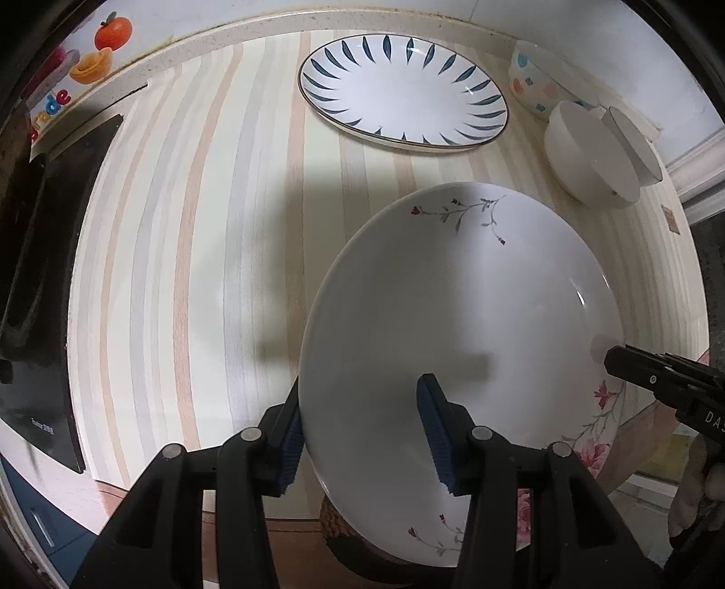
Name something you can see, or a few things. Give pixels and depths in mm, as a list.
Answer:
- pale striped countertop [190, 236]: 167 mm

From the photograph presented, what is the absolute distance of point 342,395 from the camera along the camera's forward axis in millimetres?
115

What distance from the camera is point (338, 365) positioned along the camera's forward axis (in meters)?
0.12

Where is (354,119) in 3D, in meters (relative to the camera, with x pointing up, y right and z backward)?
(0.155, -0.008, -0.190)

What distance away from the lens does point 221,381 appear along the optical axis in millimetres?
156

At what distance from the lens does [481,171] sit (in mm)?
195

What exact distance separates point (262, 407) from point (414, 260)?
126mm

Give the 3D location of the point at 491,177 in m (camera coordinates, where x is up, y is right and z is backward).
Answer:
(0.108, 0.107, -0.195)

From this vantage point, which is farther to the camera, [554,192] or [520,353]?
[554,192]

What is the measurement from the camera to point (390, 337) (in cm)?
13.6

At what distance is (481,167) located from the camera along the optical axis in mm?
196

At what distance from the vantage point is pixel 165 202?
0.17m

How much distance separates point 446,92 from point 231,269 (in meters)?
0.26

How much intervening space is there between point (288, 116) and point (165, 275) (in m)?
0.16

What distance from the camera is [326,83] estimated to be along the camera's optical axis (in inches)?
7.65

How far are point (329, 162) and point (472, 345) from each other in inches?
6.27

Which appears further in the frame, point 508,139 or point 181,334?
point 508,139

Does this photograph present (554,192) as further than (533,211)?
Yes
